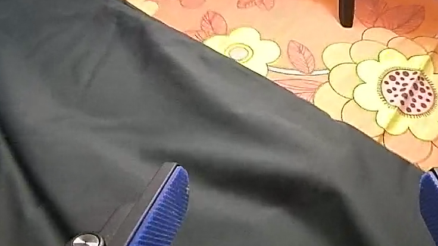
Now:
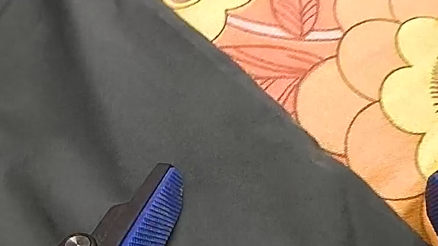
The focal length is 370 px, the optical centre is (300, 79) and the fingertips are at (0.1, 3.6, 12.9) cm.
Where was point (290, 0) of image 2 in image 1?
[299, 57]
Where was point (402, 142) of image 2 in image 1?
[368, 115]
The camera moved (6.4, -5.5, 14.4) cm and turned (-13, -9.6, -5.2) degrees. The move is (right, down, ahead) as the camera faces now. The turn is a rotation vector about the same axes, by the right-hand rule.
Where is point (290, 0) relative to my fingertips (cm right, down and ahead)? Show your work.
In image 1: (299, 57)
Lens distortion: small
Corrected for the turn = (299, 57) rotated by (13, 9.6, 5.2) degrees = (369, -28)
Parallax in x = 369 - 290 = 79 px
Pixels from centre = 369 - 300 = 69 px
Depth = (focal length * move right - pixels from centre * move ahead) / parallax = (370 * 6.4 - 69 * 14.4) / 79 = (2368 - 993.6) / 79 = 1374.4 / 79 = 17.4 cm
Right of the camera = (x - centre x) * depth / focal length = (290 - 300) * 17.4 / 370 = -0.5 cm
Down from the camera = (y - centre y) * depth / focal length = (0 - 79) * 17.4 / 370 = -3.7 cm
From the fingertips = (right, down, depth) - fingertips = (-0.5, -3.7, 17.4) - (0.1, 3.6, 12.9) = (-0.6, -7.3, 4.5) cm
Between the fingers? no
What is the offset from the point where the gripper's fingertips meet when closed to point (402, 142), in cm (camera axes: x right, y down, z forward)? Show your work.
In image 1: (368, 115)
Lens distortion: small
Corrected for the turn = (368, 115) rotated by (13, 9.6, 5.2) degrees = (435, 40)
Parallax in y = 40 - 142 = -102 px
Pixels from centre = 40 - 79 = -39 px
Depth = (focal length * move down - pixels from centre * move ahead) / parallax = (370 * (-5.5) - (-39) * 14.4) / (-102) = (-2035 - (-561.6)) / (-102) = -1473.4 / (-102) = 14.4 cm
Right of the camera ≈ 4.1 cm
Down from the camera ≈ 2.6 cm
From the fingertips = (right, down, depth) - fingertips = (4.1, 2.6, 14.4) - (0.1, 3.6, 12.9) = (4.0, -1.0, 1.5) cm
Between the fingers? no
